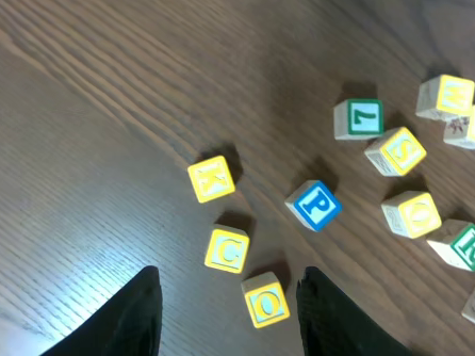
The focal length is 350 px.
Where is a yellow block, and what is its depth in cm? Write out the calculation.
Pixel: (209, 173)
Edges: (205, 161), (217, 198)
Size in the image = √((217 − 205)² + (198 − 161)²) = 39 px
Real size ≈ 3.0 cm
Distance from the camera = focal length × real size ÷ size in the image = 350 × 3.0 ÷ 39 = 26.9 cm
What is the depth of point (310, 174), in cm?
30.6
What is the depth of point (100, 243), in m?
0.294
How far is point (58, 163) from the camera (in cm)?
29.5
